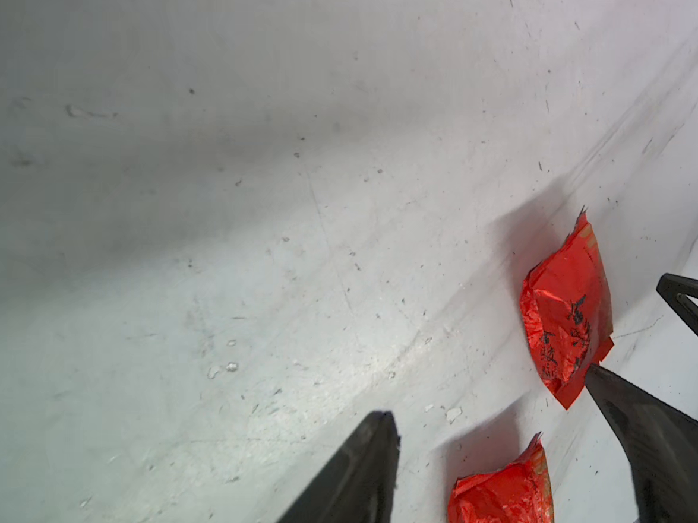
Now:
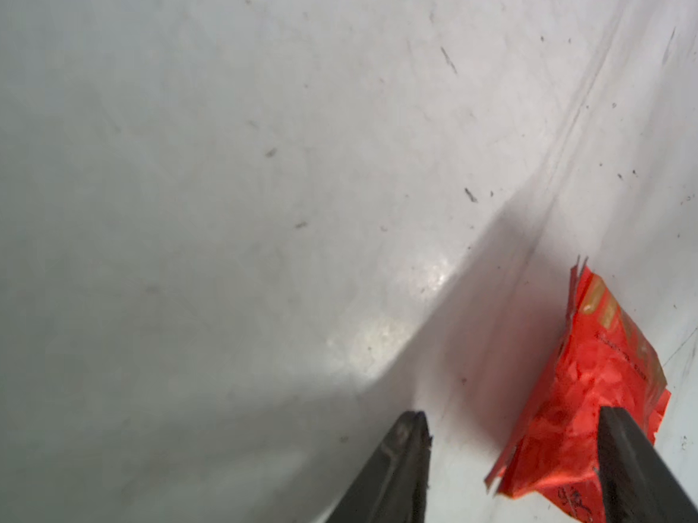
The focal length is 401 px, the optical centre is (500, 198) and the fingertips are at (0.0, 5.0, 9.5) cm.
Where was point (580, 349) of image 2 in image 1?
[571, 253]
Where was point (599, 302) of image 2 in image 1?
[587, 235]
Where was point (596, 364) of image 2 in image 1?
[577, 263]
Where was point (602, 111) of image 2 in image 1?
[606, 161]
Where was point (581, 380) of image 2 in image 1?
[567, 269]
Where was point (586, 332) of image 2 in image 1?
[577, 245]
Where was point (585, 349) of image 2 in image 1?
[574, 254]
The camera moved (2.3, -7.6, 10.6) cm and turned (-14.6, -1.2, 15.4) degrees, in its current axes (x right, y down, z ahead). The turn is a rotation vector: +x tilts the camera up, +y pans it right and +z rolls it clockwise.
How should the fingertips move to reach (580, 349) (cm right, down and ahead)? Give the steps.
In image 1: (571, 253)
Lens distortion: small
With the camera's turn undone = (571, 253) rotated by (14.6, 1.2, -15.4) degrees = (578, 129)
Parallax in y = 129 − 349 = -220 px
Pixels from centre = 129 − 198 = -69 px
Depth = (focal length × move down − pixels from centre × move ahead) ÷ parallax = (401 × (-7.6) − (-69) × 10.6) ÷ (-220) = (-3047.6 − (-731.4)) ÷ (-220) = -2316.2 ÷ (-220) = 10.5 cm
Right of the camera ≈ 2.1 cm
Down from the camera ≈ 3.7 cm
From the fingertips = (right, down, depth) − fingertips = (2.1, 3.7, 10.5) − (0.0, 5.0, 9.5) = (2.1, -1.3, 1.0) cm
Would the fingertips close on that exact spot? maybe
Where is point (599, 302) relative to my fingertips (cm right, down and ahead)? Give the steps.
In image 1: (587, 235)
Lens distortion: small
With the camera's turn undone = (587, 235) rotated by (14.6, 1.2, -15.4) degrees = (590, 107)
Parallax in y = 107 − 302 = -195 px
Pixels from centre = 107 − 198 = -91 px
Depth = (focal length × move down − pixels from centre × move ahead) ÷ parallax = (401 × (-7.6) − (-91) × 10.6) ÷ (-195) = (-3047.6 − (-964.6)) ÷ (-195) = -2083 ÷ (-195) = 10.7 cm
Right of the camera ≈ 2.6 cm
Down from the camera ≈ 2.6 cm
From the fingertips = (right, down, depth) − fingertips = (2.6, 2.6, 10.7) − (0.0, 5.0, 9.5) = (2.6, -2.4, 1.2) cm
Would the fingertips close on that exact spot? no
